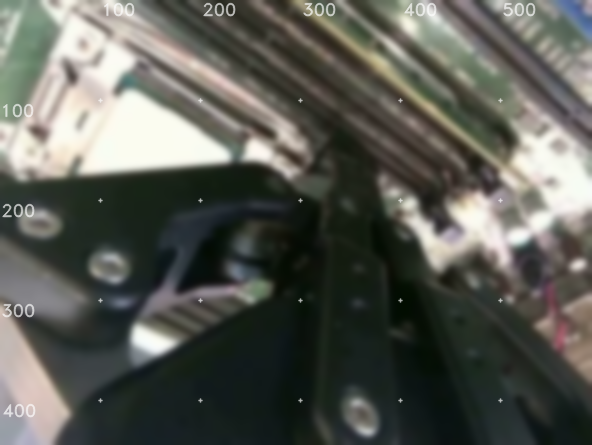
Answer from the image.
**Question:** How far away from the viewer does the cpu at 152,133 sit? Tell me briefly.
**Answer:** 155 mm from the camera.

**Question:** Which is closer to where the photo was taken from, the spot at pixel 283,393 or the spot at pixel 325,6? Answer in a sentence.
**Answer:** The spot at pixel 283,393 is closer to the camera.

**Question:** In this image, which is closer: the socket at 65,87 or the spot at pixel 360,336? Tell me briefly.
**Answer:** The spot at pixel 360,336, I think.

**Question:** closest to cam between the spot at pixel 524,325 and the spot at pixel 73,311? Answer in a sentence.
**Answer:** The spot at pixel 73,311 is closer.

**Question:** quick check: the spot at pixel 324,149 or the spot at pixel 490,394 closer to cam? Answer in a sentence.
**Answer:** That would be the spot at pixel 490,394.

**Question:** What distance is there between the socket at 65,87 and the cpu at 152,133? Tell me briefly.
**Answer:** Roughly 29 mm in a straight line.

